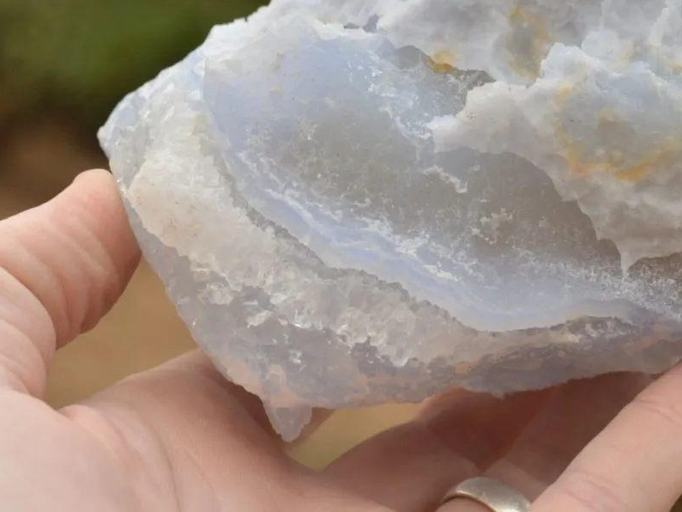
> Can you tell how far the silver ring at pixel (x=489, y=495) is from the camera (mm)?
345 mm
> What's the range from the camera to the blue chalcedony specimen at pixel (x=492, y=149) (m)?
0.316 m
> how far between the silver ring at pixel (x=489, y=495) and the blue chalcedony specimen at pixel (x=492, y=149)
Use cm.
7.9 cm
